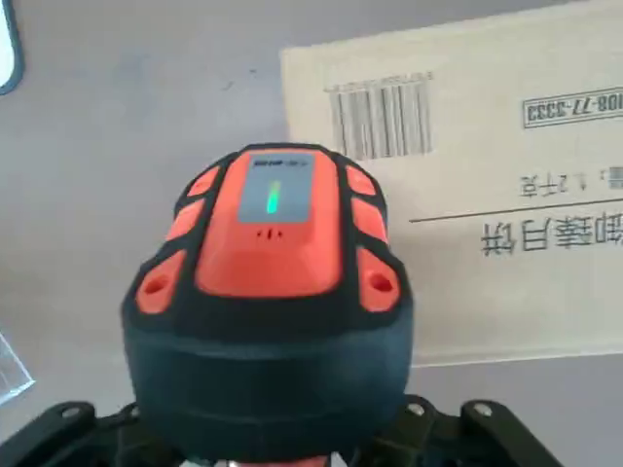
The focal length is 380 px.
Seen from the wrist camera, is moving the box at (483, 122) toward the printed barcode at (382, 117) a move to the right or to the left? left
Would a 10 cm gap between the fingers be too small for the printed barcode? no
